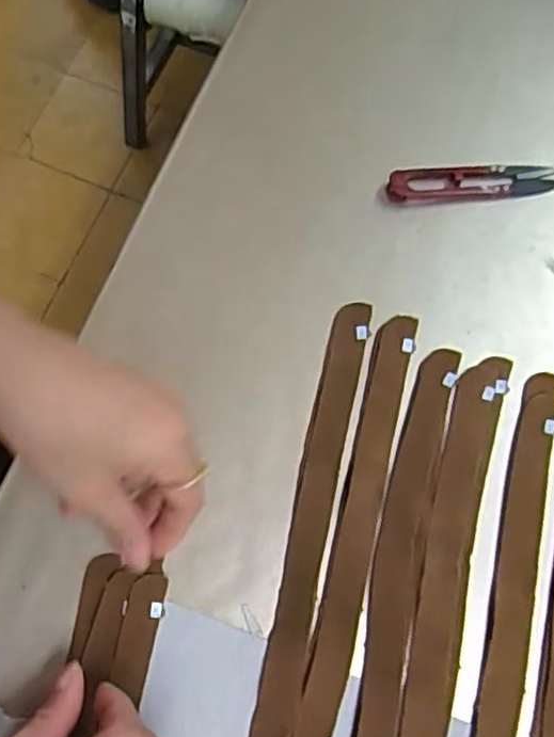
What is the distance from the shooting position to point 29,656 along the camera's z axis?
31.4 cm

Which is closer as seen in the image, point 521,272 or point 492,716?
point 492,716

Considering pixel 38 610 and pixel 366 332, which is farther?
pixel 366 332

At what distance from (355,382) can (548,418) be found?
0.334 feet

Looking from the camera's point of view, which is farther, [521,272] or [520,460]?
[521,272]

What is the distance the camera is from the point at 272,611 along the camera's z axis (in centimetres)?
33.1

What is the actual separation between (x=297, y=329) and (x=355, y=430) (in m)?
0.065

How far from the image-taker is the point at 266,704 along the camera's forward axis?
1.027 ft

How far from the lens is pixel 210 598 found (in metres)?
0.332

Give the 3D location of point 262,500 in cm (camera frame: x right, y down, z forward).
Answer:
(-0.8, 6.9, 35.0)

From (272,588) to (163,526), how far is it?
2.58 inches

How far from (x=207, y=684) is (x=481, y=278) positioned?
268mm

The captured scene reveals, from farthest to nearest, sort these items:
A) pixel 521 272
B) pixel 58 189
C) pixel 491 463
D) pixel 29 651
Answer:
pixel 58 189, pixel 521 272, pixel 491 463, pixel 29 651

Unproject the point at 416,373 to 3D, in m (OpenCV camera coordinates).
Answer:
(0.075, 0.005, 0.386)

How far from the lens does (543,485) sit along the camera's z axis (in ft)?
1.194

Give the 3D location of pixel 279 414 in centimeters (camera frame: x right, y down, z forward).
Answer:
(0.1, 2.6, 37.1)

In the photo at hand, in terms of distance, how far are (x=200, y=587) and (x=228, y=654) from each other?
0.118ft

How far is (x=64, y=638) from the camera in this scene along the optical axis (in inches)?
12.50

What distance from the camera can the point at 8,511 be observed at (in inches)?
13.31

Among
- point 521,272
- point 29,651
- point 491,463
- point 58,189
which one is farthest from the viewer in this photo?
point 58,189

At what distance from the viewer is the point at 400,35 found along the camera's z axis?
473mm

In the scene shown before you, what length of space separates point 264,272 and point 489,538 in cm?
18.8

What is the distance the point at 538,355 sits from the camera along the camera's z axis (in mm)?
392
